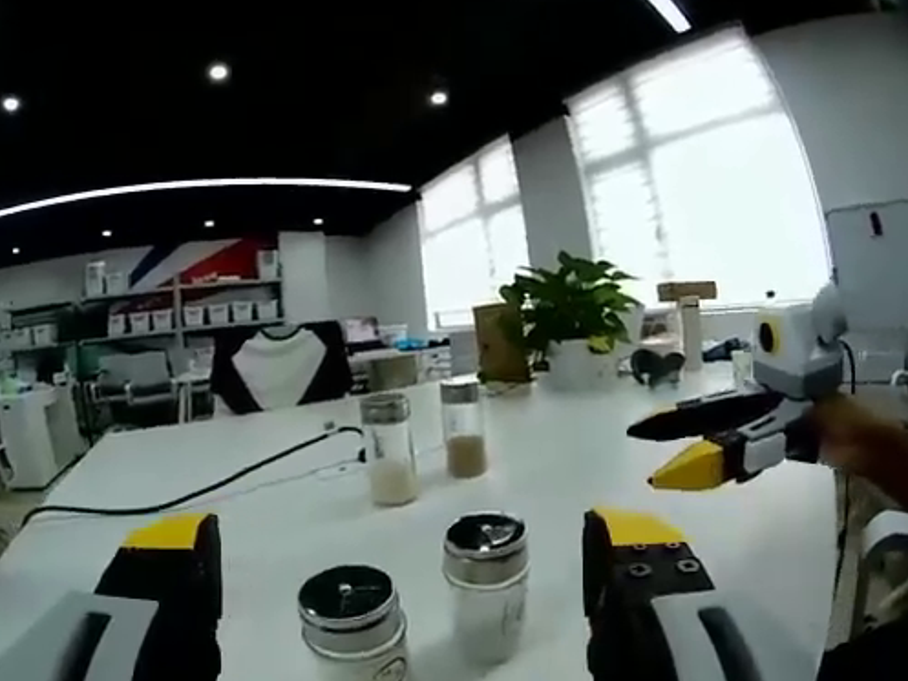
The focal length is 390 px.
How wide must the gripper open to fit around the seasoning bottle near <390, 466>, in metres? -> 0.050 m
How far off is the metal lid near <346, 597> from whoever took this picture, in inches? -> 5.3 in
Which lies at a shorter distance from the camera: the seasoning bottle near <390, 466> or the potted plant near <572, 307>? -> the seasoning bottle
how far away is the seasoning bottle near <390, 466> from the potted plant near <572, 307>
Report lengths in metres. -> 0.738 m
